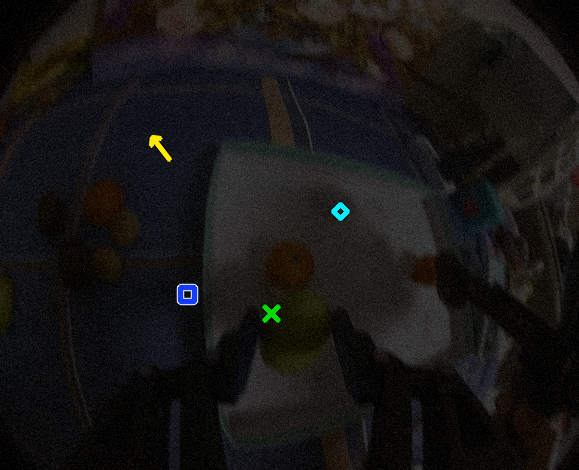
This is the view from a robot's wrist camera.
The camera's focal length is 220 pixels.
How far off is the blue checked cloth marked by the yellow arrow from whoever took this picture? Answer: Around 6.7 in.
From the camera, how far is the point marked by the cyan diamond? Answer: The depth is 8.6 in.
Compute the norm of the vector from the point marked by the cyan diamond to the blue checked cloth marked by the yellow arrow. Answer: Looks like 8.3 in.
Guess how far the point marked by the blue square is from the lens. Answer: The camera is 5.8 in from the point marked by the blue square.
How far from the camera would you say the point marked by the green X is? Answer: That's 4.3 in.
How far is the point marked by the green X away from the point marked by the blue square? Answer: About 3.0 in apart.
